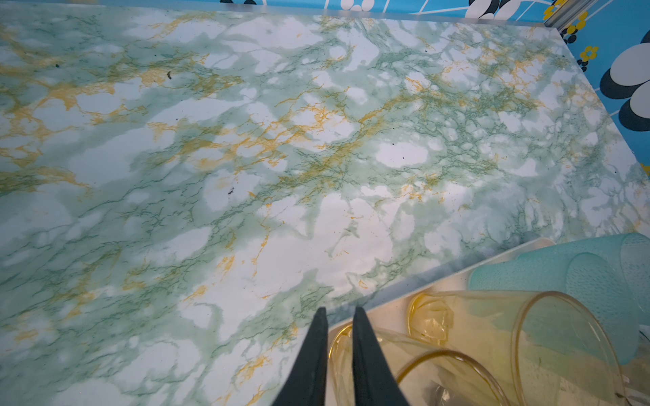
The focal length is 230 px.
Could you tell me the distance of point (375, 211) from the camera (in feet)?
0.968

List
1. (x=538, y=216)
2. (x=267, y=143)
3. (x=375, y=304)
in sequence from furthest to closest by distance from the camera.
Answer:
1. (x=538, y=216)
2. (x=267, y=143)
3. (x=375, y=304)

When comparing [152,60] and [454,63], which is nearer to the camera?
[152,60]

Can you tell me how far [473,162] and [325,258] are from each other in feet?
0.905

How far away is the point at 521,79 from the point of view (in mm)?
466

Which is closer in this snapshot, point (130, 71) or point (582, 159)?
point (130, 71)

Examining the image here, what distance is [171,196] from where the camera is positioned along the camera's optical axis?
0.240 meters

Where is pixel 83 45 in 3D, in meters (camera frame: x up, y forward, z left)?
(0.156, 0.261, 0.291)

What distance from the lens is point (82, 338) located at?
0.628ft

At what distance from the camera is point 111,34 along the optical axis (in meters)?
0.274

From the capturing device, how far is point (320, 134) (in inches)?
12.14

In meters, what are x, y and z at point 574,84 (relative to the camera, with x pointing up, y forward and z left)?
(0.227, 0.514, -0.541)

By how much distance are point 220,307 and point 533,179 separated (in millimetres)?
492

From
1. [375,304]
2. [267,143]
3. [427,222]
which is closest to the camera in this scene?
[375,304]

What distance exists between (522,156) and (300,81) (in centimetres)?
39.2

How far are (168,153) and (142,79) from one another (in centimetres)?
9.6

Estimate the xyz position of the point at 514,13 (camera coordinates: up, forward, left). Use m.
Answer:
(0.400, 0.546, -0.430)

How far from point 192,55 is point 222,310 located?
11.53 inches

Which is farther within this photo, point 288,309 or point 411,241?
point 411,241

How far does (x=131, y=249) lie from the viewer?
0.218 metres

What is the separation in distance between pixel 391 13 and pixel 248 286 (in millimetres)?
495

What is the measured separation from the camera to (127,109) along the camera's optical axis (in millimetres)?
254

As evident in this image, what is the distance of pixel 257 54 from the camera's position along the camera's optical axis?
1.050ft
